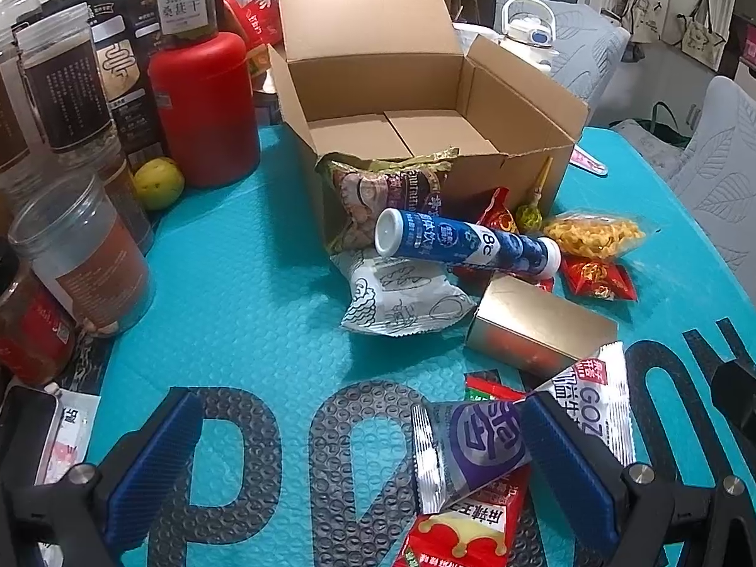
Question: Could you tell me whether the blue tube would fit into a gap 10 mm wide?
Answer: Nope.

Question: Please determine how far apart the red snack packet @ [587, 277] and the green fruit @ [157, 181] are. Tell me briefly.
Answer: Approximately 400 mm.

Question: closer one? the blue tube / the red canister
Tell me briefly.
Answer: Going with the blue tube.

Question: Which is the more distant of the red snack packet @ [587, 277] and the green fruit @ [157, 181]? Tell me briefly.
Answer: It would be the green fruit.

